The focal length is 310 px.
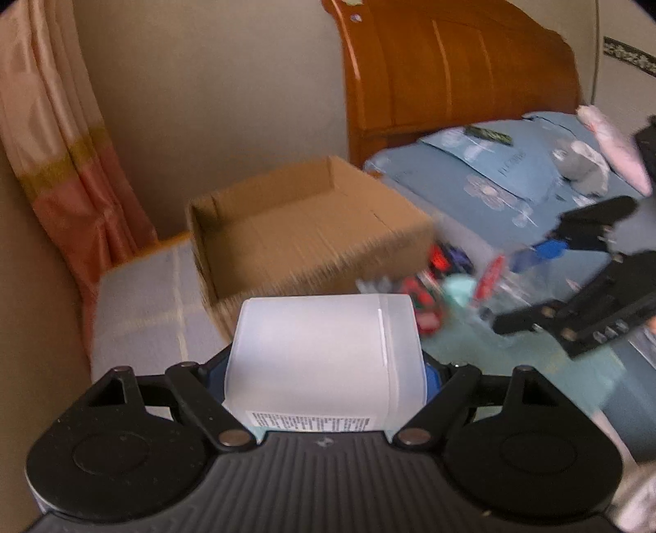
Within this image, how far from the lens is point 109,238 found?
56.3cm

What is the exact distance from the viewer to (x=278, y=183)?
474mm

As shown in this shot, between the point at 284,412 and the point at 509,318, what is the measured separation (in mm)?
164

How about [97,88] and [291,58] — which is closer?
[97,88]

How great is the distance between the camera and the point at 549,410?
61 mm

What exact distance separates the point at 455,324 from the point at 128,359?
382mm

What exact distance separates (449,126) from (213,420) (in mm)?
1155

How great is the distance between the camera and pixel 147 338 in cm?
32.5

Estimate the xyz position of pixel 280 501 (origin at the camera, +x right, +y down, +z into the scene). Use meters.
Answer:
(-0.008, 0.039, 0.042)

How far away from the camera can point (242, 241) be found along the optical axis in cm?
43.3

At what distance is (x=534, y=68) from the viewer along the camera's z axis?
0.963 metres

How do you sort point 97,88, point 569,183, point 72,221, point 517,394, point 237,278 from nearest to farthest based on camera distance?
1. point 517,394
2. point 237,278
3. point 72,221
4. point 97,88
5. point 569,183

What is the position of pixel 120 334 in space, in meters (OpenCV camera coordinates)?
(-0.266, 0.076, 0.329)

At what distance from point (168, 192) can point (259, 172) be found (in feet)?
1.033

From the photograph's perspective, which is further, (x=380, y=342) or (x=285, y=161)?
(x=285, y=161)

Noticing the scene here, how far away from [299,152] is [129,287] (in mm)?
785

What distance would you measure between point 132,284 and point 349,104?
2.603ft

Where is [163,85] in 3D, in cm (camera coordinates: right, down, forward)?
(-46.4, -54.8, 66.5)

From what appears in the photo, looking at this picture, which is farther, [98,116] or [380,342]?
[98,116]

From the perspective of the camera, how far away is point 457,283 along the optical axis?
12.87 inches

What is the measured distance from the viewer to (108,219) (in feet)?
1.788

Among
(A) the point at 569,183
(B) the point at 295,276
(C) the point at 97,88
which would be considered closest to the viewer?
(B) the point at 295,276

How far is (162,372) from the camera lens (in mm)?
291
